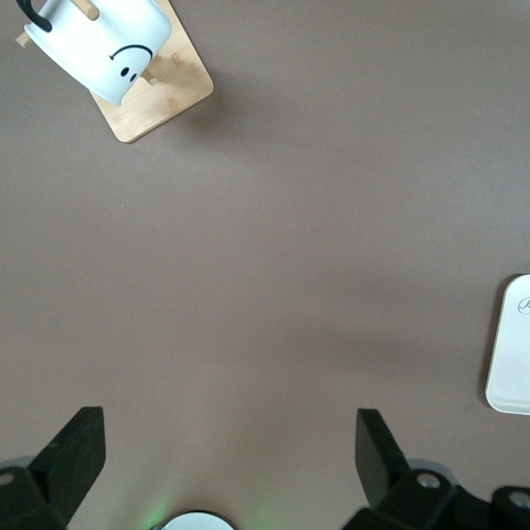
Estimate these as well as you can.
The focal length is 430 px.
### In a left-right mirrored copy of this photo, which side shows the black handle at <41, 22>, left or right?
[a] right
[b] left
[a]

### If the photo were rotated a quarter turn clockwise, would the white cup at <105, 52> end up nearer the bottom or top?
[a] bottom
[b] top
[b]

